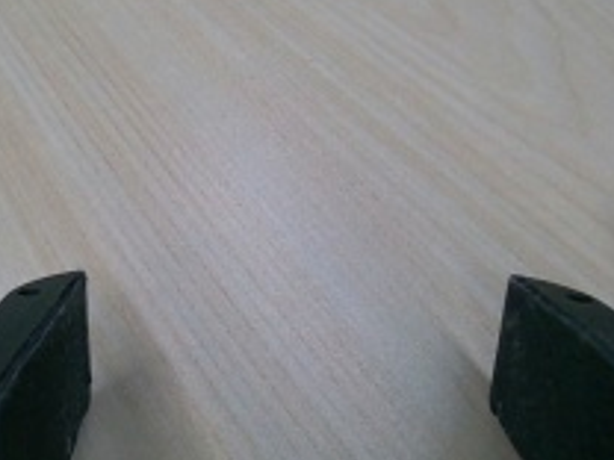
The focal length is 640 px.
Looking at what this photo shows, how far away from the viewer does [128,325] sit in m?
0.11

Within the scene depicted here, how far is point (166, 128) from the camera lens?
134mm

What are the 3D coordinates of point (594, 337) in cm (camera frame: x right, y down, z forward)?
(3.3, 1.3, 7.8)

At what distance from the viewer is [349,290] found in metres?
0.12

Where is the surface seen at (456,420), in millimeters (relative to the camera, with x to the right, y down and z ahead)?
(24, 31, 106)

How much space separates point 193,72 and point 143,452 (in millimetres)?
85

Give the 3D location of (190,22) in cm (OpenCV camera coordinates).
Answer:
(-2.8, -4.9, 15.3)

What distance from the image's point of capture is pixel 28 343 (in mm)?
63

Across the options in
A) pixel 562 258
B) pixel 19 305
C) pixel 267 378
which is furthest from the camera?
pixel 562 258

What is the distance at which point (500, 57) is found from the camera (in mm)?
156

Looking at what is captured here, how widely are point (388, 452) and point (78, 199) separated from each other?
0.242ft

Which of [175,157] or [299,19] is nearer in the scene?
[175,157]

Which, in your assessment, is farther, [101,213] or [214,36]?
[214,36]

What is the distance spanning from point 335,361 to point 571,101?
8.3cm

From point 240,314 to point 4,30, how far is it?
0.304ft

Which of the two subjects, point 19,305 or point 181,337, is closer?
point 19,305

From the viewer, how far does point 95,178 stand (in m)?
0.12

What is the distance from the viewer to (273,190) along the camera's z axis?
12.8 cm

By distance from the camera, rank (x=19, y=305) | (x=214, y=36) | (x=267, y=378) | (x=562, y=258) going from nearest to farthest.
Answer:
(x=19, y=305) < (x=267, y=378) < (x=562, y=258) < (x=214, y=36)

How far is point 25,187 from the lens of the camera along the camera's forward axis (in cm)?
12.2

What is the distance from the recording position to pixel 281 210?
12.6 centimetres

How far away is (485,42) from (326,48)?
3.7cm

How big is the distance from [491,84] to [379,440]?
8.7cm
